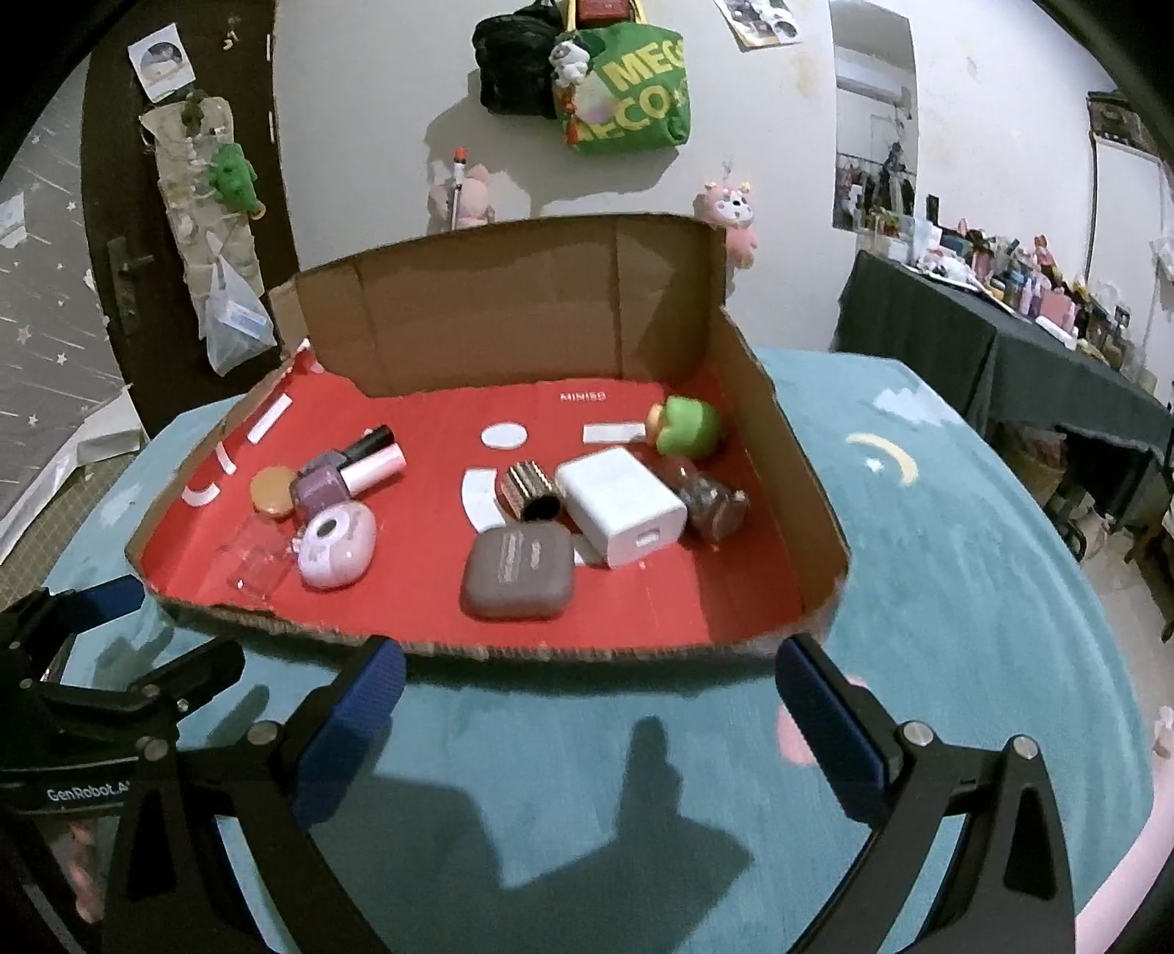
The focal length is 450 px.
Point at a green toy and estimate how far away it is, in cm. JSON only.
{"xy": [682, 425], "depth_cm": 25.8}
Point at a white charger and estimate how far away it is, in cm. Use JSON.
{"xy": [617, 501], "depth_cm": 21.6}
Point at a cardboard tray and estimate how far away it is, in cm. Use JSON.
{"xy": [556, 312], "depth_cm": 32.4}
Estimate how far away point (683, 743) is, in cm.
15.3
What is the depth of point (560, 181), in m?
1.018
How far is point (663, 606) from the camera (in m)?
0.199
